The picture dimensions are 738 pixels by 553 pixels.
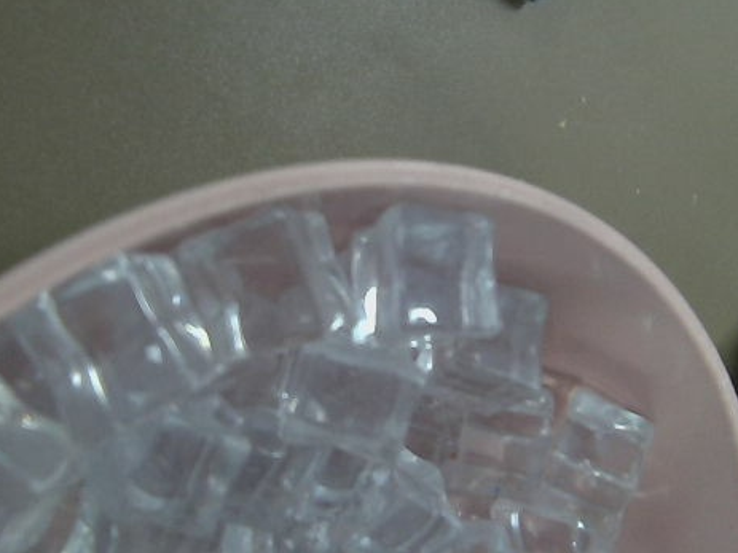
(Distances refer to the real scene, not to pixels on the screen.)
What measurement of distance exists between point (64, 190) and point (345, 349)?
0.081 metres

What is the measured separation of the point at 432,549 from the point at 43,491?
0.268 feet

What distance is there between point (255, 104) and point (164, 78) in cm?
2.4

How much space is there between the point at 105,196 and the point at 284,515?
0.088 meters

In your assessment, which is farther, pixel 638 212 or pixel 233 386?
pixel 638 212

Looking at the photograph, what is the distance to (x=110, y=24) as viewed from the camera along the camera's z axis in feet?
0.576

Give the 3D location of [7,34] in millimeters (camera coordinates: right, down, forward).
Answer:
(-81, -54, 165)

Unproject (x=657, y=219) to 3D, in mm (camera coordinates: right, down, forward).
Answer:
(112, -22, 286)

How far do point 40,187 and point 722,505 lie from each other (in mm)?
172

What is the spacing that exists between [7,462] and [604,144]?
0.220 meters

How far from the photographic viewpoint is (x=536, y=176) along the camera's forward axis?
0.824 feet

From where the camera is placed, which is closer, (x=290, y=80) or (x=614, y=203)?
(x=290, y=80)

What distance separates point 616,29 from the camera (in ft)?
0.866

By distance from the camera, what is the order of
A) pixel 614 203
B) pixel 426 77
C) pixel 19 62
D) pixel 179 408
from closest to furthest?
pixel 179 408
pixel 19 62
pixel 426 77
pixel 614 203

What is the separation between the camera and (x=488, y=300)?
0.153 meters

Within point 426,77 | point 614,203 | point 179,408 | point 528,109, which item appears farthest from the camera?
point 614,203

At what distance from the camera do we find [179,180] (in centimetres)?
18.8

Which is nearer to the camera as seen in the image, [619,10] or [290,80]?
[290,80]

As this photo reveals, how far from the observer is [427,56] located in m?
0.223

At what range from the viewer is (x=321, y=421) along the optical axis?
14.5 centimetres

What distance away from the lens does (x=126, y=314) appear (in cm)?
12.4

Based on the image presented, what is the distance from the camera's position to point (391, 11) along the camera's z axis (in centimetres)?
21.5

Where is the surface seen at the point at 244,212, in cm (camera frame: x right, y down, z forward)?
(-2.2, -1.2, 13.3)
